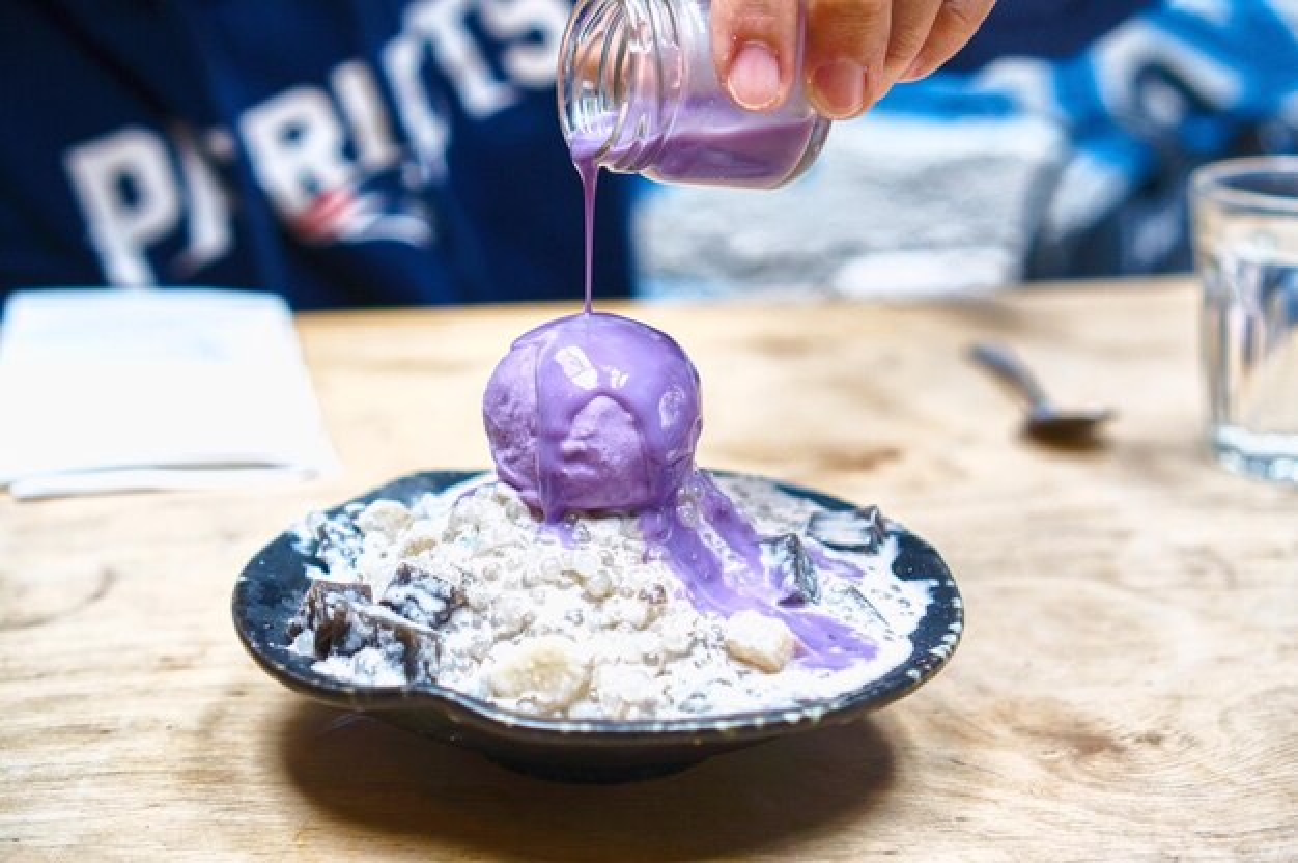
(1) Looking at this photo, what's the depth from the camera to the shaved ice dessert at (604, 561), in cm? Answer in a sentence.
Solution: From the lens, the shaved ice dessert at (604, 561) is about 66.7 centimeters away.
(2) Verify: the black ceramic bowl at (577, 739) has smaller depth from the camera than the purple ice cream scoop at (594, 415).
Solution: yes
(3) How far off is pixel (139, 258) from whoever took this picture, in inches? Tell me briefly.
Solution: Along the camera's viewing axis, pixel (139, 258) is 44.6 inches out.
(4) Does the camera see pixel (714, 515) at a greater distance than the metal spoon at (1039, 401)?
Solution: no
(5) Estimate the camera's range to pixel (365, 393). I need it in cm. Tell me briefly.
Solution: In camera coordinates, pixel (365, 393) has a depth of 98.1 centimeters.
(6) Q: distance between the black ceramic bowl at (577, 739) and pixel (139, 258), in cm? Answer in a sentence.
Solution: The Euclidean distance from the black ceramic bowl at (577, 739) to pixel (139, 258) measures 61.3 centimeters.
